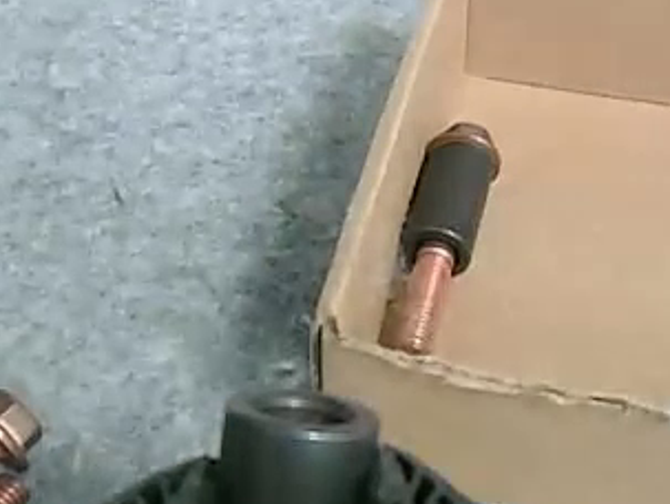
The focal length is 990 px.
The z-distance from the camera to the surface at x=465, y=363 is 0.237 m.
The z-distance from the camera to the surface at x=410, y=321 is 0.233 m.
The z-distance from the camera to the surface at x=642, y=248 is 0.265 m.
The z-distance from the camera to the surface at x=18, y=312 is 0.248 m.
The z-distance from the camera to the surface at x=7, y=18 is 0.339 m.
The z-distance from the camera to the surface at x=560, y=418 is 0.181 m.
